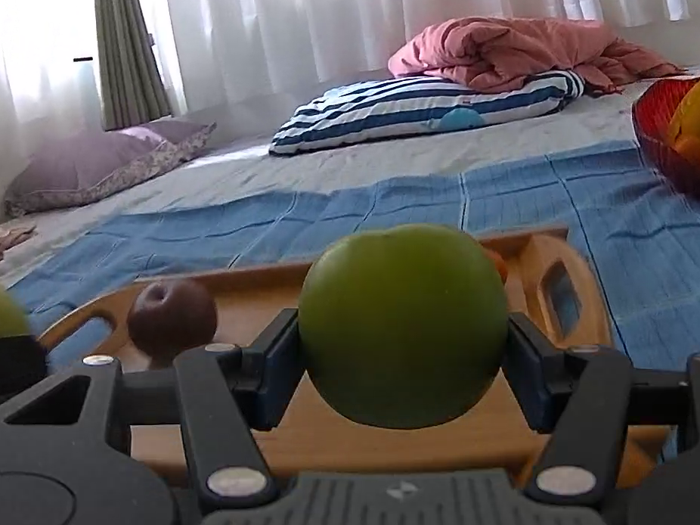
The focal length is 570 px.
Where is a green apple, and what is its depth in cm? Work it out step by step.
Position in the image: (400, 311)
Edge pixels: (301, 344), (507, 310)
Size in pixels = sqrt((507 - 301)**2 + (344 - 310)**2) = 209 px
Physical size ~ 4.6 cm
Depth = focal length * physical size / size in pixels = 570 * 4.6 / 209 = 12.5 cm
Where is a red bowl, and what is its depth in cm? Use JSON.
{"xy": [656, 106], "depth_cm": 58.9}
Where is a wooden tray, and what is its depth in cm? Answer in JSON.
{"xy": [311, 437], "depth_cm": 25.2}
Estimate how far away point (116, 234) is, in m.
0.699
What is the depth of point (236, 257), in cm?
54.3
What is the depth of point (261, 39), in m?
1.798
